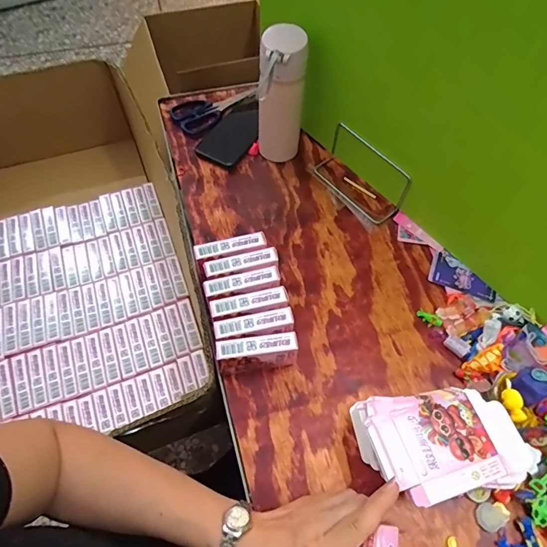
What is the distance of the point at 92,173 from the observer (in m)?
1.051

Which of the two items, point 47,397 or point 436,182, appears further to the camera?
point 436,182

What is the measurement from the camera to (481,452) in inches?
16.03

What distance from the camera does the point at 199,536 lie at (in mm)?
344

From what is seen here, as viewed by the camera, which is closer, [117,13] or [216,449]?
[216,449]

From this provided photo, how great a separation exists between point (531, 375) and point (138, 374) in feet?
1.740

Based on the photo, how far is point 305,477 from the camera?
17.55 inches

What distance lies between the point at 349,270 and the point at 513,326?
22.1 cm

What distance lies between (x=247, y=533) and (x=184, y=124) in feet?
2.048

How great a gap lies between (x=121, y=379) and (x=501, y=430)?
20.01 inches

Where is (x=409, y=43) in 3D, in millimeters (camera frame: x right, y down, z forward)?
(235, -398, 691)

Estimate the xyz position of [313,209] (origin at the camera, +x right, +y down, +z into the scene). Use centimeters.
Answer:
(6.2, -10.0, 63.0)

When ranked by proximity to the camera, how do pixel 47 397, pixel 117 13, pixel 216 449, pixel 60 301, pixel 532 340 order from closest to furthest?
pixel 532 340, pixel 47 397, pixel 60 301, pixel 216 449, pixel 117 13

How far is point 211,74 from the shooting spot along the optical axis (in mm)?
794

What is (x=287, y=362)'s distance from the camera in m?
0.506

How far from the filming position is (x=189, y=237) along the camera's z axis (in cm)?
60.3

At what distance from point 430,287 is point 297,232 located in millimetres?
207

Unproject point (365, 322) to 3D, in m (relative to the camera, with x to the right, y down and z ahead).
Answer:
(0.124, 0.065, 0.540)

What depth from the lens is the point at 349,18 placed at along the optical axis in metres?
0.601

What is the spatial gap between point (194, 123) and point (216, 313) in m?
0.404

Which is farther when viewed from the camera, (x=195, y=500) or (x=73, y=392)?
(x=73, y=392)

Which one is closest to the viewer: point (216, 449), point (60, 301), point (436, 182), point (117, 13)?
point (60, 301)

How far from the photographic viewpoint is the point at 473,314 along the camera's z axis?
21.14 inches
